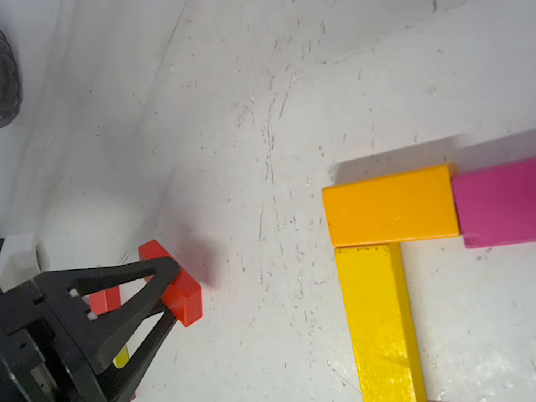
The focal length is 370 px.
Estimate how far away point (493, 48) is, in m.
0.15
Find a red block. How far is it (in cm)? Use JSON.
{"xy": [184, 291], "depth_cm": 25.2}
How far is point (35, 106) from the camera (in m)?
0.37
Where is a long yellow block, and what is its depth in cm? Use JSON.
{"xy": [368, 265], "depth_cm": 18.2}
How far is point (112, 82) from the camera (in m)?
0.29
